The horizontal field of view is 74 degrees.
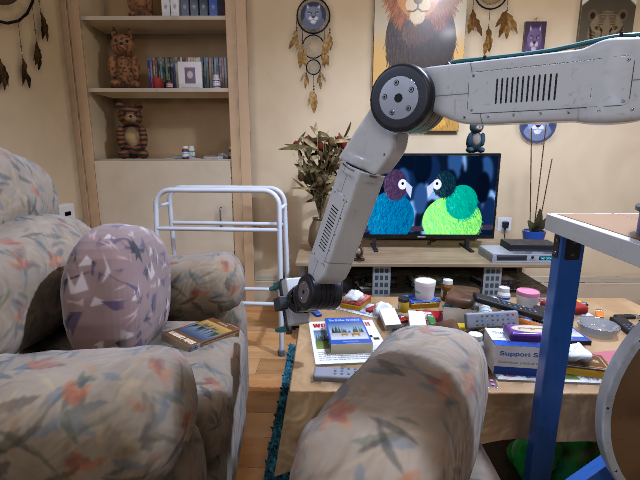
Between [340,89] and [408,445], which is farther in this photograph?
[340,89]

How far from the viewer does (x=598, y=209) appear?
258.9 centimetres

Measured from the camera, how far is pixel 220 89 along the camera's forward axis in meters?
2.48

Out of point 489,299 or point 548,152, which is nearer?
point 489,299

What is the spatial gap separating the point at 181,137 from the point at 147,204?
0.53 m

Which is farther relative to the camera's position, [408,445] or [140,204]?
[140,204]

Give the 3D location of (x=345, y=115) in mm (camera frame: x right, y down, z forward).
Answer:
(150, -734, 2499)

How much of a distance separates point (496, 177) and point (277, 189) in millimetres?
1189

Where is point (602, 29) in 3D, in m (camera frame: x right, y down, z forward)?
(1.577, -1.175, 2.366)

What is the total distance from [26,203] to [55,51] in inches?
67.24

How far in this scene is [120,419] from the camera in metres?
0.59

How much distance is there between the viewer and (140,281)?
976 millimetres

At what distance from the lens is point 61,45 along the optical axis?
2399 mm

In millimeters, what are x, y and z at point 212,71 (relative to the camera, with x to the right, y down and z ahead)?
(-647, -1014, 2551)

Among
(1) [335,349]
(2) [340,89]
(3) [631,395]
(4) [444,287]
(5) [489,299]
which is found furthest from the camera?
(2) [340,89]

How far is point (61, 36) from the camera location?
2.40 metres

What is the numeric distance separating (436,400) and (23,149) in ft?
7.66

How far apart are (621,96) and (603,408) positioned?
0.58 m

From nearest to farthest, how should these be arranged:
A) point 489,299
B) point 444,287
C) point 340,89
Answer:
point 489,299, point 444,287, point 340,89

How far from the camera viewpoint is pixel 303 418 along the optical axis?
0.95m

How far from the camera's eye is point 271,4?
238.3 centimetres

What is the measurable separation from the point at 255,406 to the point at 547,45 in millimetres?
2452

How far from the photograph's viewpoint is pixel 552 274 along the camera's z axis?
31.40 inches
